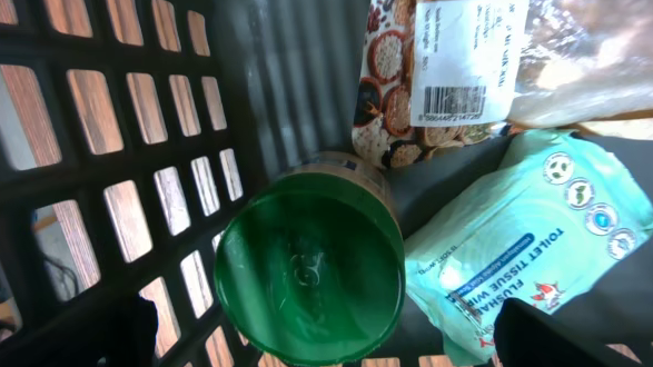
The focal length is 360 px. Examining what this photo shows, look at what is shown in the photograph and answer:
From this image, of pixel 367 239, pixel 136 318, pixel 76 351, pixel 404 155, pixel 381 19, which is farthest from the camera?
pixel 404 155

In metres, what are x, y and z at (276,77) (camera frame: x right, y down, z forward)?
(-0.026, -0.055, 0.188)

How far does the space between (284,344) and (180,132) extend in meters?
0.092

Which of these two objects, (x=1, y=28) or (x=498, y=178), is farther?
(x=498, y=178)

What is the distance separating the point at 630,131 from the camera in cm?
16.2

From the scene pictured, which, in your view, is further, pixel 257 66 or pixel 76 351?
pixel 257 66

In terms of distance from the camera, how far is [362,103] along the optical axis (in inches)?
6.61

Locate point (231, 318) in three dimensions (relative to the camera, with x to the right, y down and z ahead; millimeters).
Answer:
(-34, 48, 128)

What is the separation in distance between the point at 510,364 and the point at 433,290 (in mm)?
79

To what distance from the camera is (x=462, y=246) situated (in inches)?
6.39

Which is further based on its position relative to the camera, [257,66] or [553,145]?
[257,66]

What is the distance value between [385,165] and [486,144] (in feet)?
0.161

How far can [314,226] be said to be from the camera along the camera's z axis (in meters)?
0.119

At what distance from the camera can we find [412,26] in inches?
5.79

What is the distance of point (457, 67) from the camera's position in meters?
0.146

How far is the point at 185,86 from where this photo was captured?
153 mm

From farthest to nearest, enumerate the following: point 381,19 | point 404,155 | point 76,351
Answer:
point 404,155
point 381,19
point 76,351

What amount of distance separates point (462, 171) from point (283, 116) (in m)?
0.096

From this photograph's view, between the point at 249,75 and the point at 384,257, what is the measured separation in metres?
0.123

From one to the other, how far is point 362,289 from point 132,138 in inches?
3.67

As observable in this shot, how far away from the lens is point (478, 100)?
151 millimetres

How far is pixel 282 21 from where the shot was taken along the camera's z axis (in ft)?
0.597

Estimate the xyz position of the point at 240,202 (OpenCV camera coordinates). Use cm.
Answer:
(-4.4, 1.0, 18.5)
